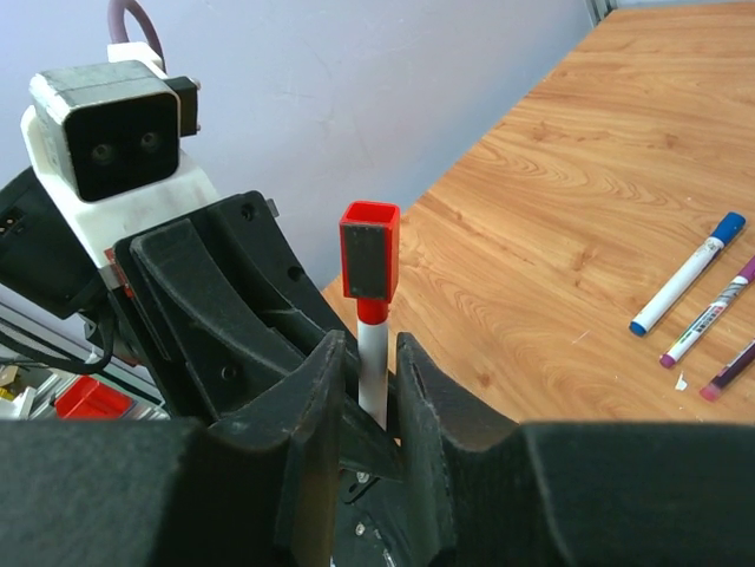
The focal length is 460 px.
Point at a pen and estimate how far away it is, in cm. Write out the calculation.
Pixel: (733, 223)
Opposite edges: (633, 332), (740, 215)
Size in pixels = sqrt((740 - 633)^2 + (332 - 215)^2) = 159 px
Actual size ≈ 14.5 cm
Distance from the camera = focal length * actual size / size in pixels = 460 * 14.5 / 159 = 41.9 cm
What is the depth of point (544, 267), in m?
0.522
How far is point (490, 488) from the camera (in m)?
0.048
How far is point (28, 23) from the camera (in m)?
0.514
